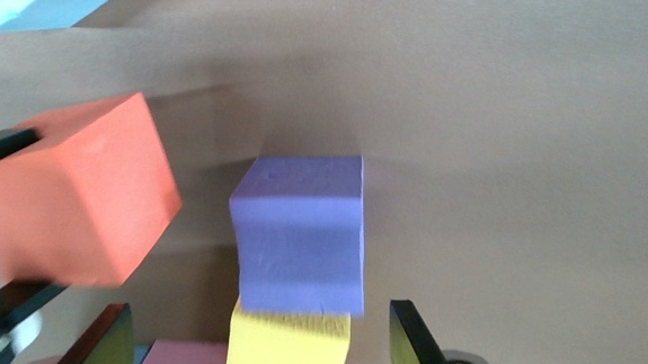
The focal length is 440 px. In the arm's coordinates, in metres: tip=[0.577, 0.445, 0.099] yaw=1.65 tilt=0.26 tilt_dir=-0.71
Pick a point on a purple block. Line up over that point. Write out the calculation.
Purple block: at (299, 233)
Where the gripper would land: (277, 266)
Offset right in the picture ~ 0.009 m
Offset up in the picture ~ 0.016 m
Picture right, in the arm's axes = (cos(yaw), sin(yaw)) = (cos(1.65), sin(1.65)) = (-0.079, 0.997)
Picture up, in the arm's axes = (-sin(yaw), cos(yaw)) = (-0.997, -0.079)
Move = offset right * picture right + offset up * picture up = 0.009 * (-0.079, 0.997) + 0.016 * (-0.997, -0.079) = (-0.017, 0.008) m
New position = tip + move = (0.577, 0.445) + (-0.017, 0.008) = (0.560, 0.453) m
Distance to move = sqrt((-0.017)**2 + 0.008**2) = 0.019 m
Lined up to begin with (within 0.02 m)? 0.019 < 0.02, so yes
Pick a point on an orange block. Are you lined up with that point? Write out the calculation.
Orange block: at (68, 188)
Where the gripper would land: (277, 266)
Offset right in the picture ~ -0.082 m
Offset up in the picture ~ 0.040 m
Picture right, in the arm's axes = (cos(yaw), sin(yaw)) = (cos(1.65), sin(1.65)) = (-0.079, 0.997)
Picture up, in the arm's axes = (-sin(yaw), cos(yaw)) = (-0.997, -0.079)
Move = offset right * picture right + offset up * picture up = -0.082 * (-0.079, 0.997) + 0.040 * (-0.997, -0.079) = (-0.033, -0.085) m
New position = tip + move = (0.577, 0.445) + (-0.033, -0.085) = (0.544, 0.360) m
Distance to move = sqrt((-0.033)**2 + (-0.085)**2) = 0.091 m
Lined up (within 0.02 m)? 0.091 >= 0.02, so no
